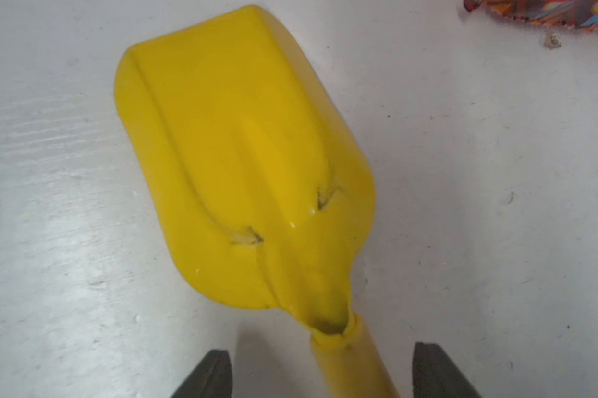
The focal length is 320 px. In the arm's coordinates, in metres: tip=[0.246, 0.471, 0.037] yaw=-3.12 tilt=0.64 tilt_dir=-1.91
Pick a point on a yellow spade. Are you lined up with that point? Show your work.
Yellow spade: pixel (253, 161)
Spot straight below the gripper: (288, 335)
Error right in the image ≈ -0.017 m
Error up in the image ≈ 0.052 m
Image right, in the arm's axes = (cos(yaw), sin(yaw)) = (cos(-3.12), sin(-3.12)) = (-1.000, -0.022)
Image up, in the arm's axes = (-sin(yaw), cos(yaw)) = (0.022, -1.000)
Move = error right × image right + error up × image up = -0.017 × (-1.000, -0.022) + 0.052 × (0.022, -1.000) = (0.018, -0.052) m
Goal = tip + move = (0.246, 0.471) + (0.018, -0.052) = (0.264, 0.419) m
Distance to move = √(0.018² + (-0.052)²) = 0.055 m
Lined up (within 0.02 m)? 0.055 ≥ 0.02, so no
